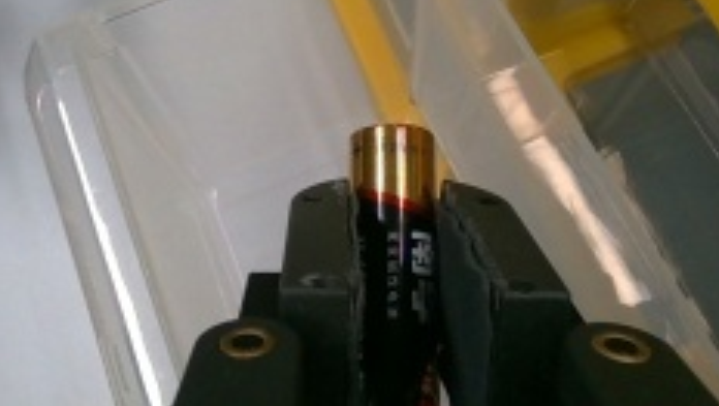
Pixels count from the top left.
Is the point at (618, 373) more in the foreground than the battery located at (395, 280)? Return a boolean.
True
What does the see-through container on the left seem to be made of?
It seems to be made of clear plastic.
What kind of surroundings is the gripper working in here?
It is working over clear, see-through containers, with some yellow parts and a pale grey surface nearby.
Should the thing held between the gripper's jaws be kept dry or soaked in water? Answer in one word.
Dry
